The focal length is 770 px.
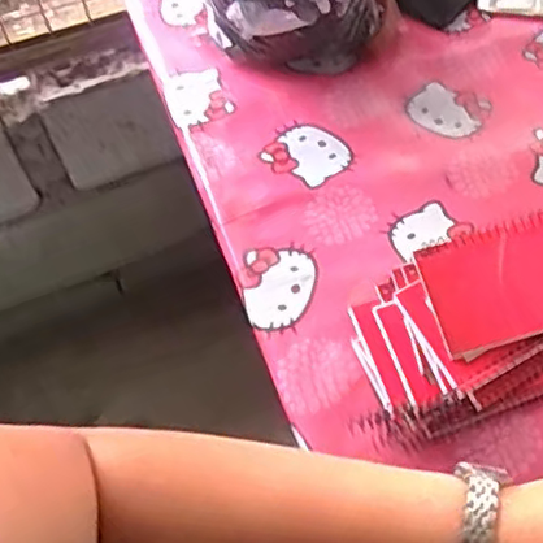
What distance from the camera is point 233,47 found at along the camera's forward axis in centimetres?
81.5

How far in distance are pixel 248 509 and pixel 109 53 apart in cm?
87.6

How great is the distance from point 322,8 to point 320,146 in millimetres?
137

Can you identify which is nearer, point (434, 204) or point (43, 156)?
point (434, 204)

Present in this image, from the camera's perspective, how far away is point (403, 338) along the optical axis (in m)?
0.536

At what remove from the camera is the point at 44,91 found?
3.589 feet

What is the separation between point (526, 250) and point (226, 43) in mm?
442

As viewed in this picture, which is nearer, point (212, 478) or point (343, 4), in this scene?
point (212, 478)

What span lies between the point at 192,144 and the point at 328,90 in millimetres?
154

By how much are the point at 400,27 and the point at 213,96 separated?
0.758ft

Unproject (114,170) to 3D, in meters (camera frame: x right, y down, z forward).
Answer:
(-0.233, -0.157, 1.221)

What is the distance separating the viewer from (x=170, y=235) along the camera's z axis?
1345 mm

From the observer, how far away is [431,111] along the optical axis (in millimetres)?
773

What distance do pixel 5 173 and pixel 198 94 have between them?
0.422 m

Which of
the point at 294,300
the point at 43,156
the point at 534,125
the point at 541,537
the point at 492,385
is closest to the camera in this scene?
the point at 541,537

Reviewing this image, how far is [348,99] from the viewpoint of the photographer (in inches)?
31.23

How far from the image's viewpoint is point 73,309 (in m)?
1.513

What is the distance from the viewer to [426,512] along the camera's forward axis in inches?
14.39

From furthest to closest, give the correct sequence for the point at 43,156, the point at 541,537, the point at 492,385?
the point at 43,156 > the point at 492,385 > the point at 541,537

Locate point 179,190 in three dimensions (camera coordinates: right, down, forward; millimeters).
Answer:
(-143, -134, 1274)

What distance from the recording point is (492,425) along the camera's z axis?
0.597m

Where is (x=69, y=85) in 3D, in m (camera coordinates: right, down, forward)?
(-0.269, -0.257, 1.088)

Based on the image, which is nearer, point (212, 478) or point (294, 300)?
point (212, 478)
